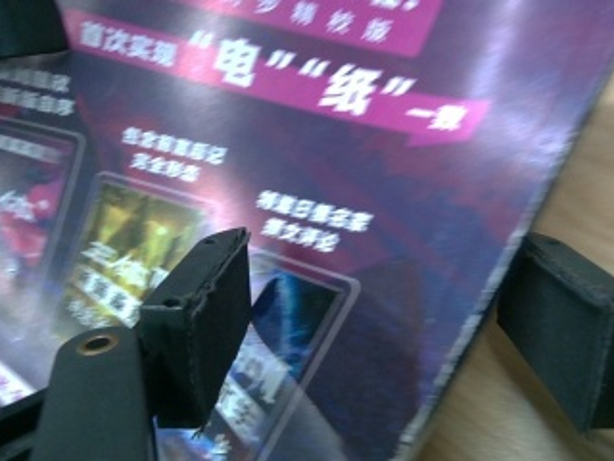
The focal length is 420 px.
The depth of point (206, 171) is 0.13 m.
The vector from point (106, 131) to point (294, 285) has a length of 0.09 m.
Of the two, point (106, 131) and point (417, 242), the farther is point (106, 131).
